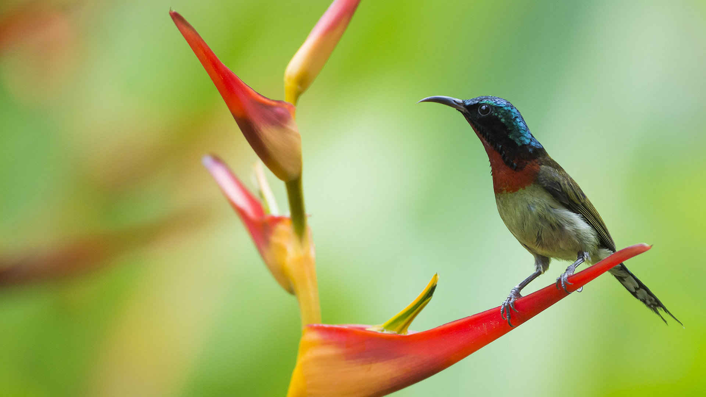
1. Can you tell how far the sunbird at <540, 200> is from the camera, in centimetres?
21.8
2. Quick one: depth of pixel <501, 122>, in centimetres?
20.6
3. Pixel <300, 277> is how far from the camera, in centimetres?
19.9
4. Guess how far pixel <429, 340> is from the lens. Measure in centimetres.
18.4
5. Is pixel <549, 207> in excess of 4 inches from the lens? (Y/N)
Y
